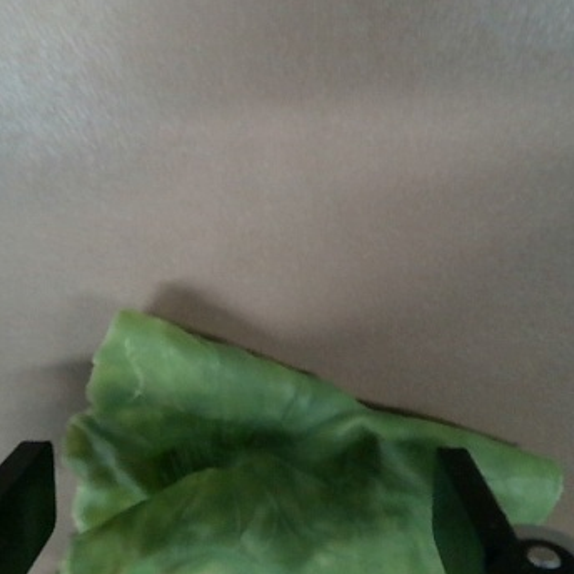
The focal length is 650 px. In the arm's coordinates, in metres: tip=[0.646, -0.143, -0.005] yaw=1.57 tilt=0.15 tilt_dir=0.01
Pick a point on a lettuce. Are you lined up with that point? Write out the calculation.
Lettuce: at (281, 494)
Where the gripper would land: (244, 478)
Gap right in the image ~ 0.009 m
Gap up in the image ~ 0.008 m (measured parallel to the ground, though from here the point appears below the landing spot)
Image right, in the arm's axes = (cos(yaw), sin(yaw)) = (cos(1.57), sin(1.57)) = (0.001, 1.000)
Image up, in the arm's axes = (-sin(yaw), cos(yaw)) = (-1.000, 0.001)
Move = gap right * image right + gap up * image up = 0.009 * (0.001, 1.000) + 0.008 * (-1.000, 0.001) = (-0.008, 0.009) m
Target = tip + move = (0.646, -0.143) + (-0.008, 0.009) = (0.638, -0.134) m
Length of the move = sqrt((-0.008)**2 + 0.009**2) = 0.012 m
Lined up (within 0.02 m)? 0.012 < 0.02, so yes
